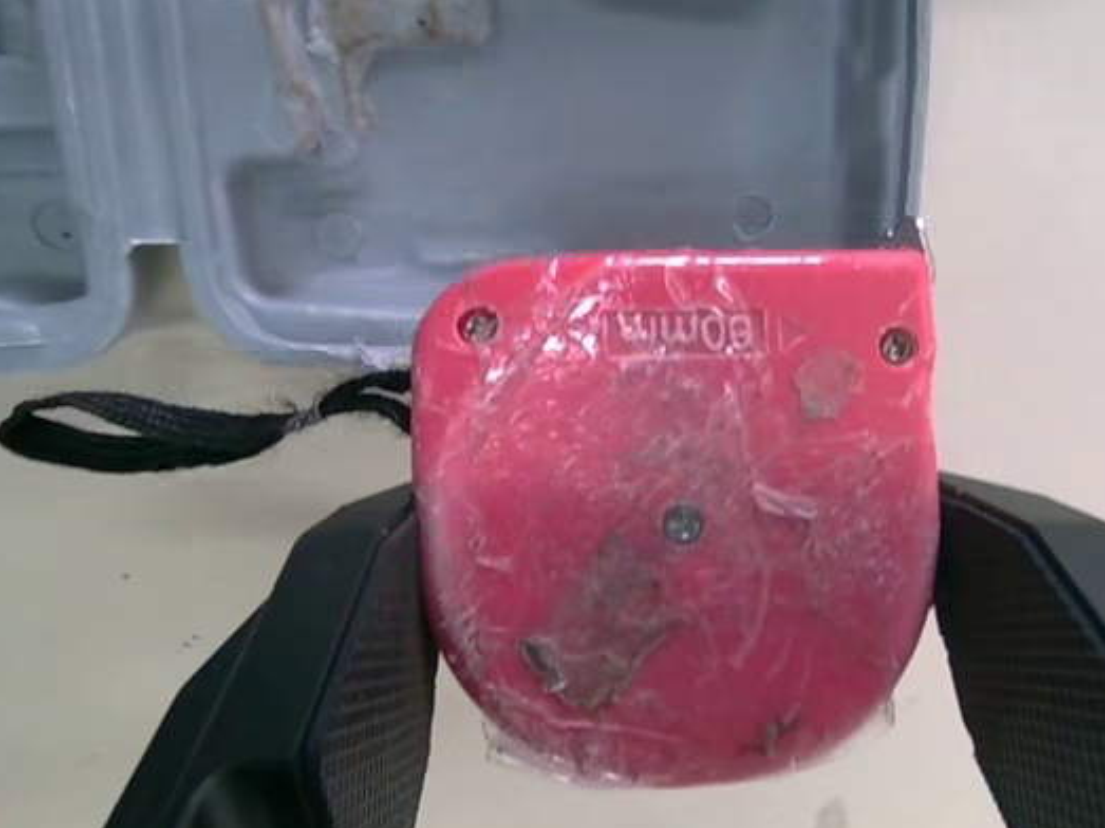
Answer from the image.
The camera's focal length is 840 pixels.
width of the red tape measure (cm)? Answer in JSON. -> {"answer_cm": 5.5}
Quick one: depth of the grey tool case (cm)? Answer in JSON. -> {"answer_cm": 12.8}
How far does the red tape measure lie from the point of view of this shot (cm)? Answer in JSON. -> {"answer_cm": 8.7}
